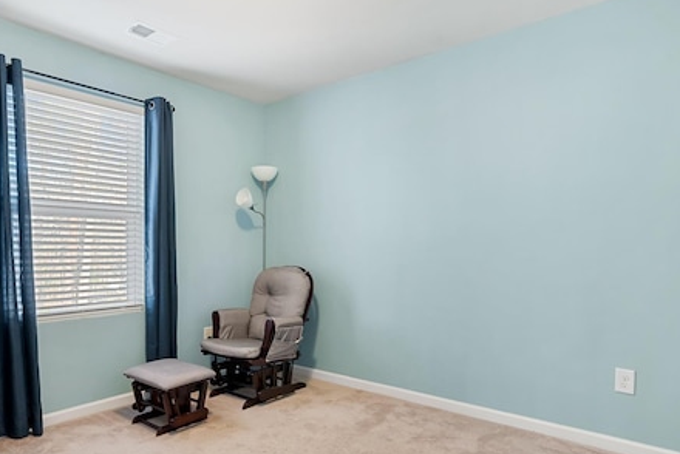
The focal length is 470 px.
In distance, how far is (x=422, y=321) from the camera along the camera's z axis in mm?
3315

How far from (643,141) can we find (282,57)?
2.22m

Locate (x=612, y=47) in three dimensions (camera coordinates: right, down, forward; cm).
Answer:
(144, -96, 269)

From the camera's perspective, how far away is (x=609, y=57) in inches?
106

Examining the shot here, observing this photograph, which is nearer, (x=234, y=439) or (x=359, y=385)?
(x=234, y=439)

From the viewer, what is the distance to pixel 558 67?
113 inches

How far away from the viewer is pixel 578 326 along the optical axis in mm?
2726

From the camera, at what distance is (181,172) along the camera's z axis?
357 centimetres

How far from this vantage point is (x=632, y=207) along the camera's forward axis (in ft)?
8.52

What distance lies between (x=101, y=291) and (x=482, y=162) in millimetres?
2658

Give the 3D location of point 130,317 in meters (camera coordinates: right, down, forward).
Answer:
(-1.49, 0.64, 3.18)

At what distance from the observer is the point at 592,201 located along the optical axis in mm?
2709

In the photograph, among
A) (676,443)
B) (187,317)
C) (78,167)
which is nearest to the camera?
(676,443)

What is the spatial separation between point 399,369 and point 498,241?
1.16m

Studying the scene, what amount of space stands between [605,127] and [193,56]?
8.45 feet

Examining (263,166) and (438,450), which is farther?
(263,166)

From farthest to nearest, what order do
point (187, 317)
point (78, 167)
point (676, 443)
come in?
point (187, 317), point (78, 167), point (676, 443)

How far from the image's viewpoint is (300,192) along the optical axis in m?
4.04

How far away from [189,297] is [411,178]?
1924mm

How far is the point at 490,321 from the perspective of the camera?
3027 mm

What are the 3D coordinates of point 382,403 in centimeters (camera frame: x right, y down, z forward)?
(29, 124, 326)

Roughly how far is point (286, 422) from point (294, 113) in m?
2.55

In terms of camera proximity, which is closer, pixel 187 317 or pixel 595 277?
pixel 595 277
